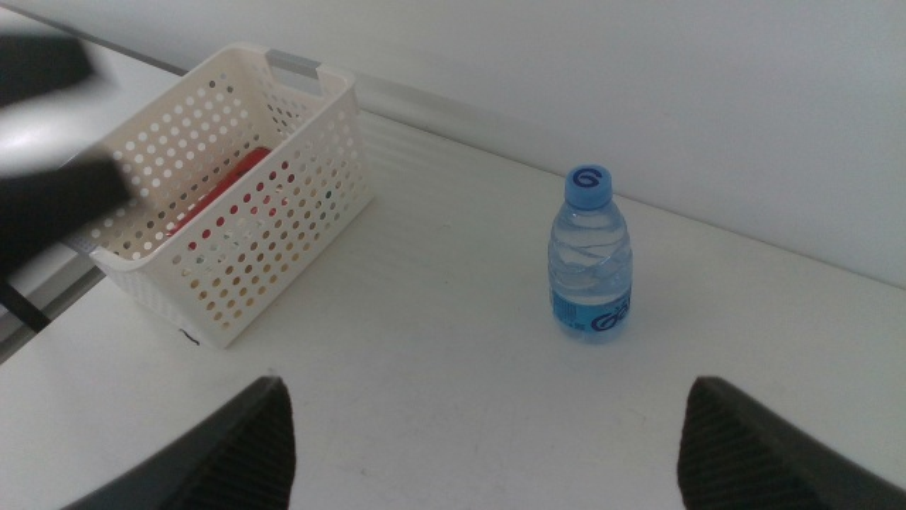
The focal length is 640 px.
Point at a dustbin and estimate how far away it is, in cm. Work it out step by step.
Position in the image: (285, 200)
Endpoints: (150, 103), (311, 261)
Span in the image = √((311 - 150)² + (261 - 103)²) = 226 px
True span ≈ 21.7 cm
Distance from the camera = focal length · true span / span in the image = 640 · 21.7 / 226 = 61.5 cm
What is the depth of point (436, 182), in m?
0.704
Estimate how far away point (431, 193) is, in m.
0.693
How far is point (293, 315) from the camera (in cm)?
60.7
